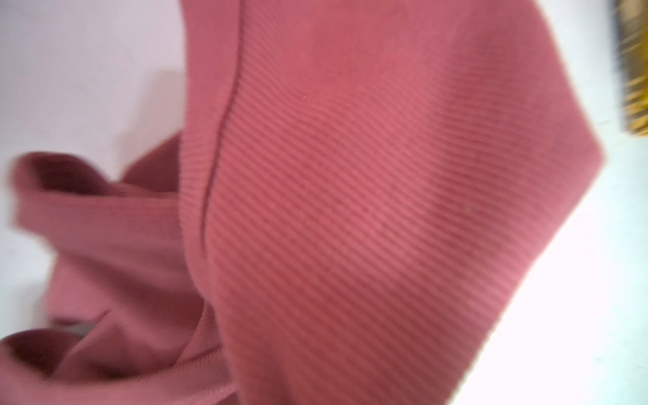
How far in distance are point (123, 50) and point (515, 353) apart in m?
0.279

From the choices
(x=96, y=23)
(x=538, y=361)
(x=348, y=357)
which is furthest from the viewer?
(x=538, y=361)

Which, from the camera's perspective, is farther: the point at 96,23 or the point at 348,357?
the point at 96,23

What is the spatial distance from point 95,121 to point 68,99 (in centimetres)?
1.5

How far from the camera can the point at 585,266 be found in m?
0.141

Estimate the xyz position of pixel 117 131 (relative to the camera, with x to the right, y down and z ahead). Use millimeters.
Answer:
(-106, -32, 114)

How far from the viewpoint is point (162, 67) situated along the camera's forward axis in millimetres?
110

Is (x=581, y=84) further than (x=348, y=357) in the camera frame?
Yes

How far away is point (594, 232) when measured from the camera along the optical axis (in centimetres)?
13.7

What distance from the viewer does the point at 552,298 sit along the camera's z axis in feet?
0.472

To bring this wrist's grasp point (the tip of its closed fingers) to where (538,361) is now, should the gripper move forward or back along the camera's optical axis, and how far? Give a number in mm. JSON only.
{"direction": "forward", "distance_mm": 58}

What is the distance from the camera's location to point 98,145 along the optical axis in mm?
115

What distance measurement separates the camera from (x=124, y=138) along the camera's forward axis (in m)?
0.115

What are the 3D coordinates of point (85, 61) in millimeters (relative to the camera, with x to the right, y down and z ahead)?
(-116, -62, 109)

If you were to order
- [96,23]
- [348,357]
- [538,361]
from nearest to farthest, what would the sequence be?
[348,357] → [96,23] → [538,361]

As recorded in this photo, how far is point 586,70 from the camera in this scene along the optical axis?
118 mm

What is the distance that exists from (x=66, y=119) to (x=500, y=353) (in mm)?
281

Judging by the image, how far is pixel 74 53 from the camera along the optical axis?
0.108 m

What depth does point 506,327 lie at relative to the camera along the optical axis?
146 millimetres

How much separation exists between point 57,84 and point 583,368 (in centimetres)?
34.7

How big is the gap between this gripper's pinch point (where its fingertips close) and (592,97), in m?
0.177

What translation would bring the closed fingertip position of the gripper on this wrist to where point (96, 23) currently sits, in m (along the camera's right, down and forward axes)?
(-0.107, -0.128, 0.012)

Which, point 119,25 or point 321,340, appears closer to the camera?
point 321,340

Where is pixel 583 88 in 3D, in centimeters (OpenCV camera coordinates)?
(13.6, -5.5, 11.9)

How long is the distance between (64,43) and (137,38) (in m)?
0.034

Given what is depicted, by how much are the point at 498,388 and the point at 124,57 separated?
0.287m

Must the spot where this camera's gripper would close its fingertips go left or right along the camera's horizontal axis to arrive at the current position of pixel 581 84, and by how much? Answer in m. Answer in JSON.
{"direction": "right", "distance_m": 0.135}
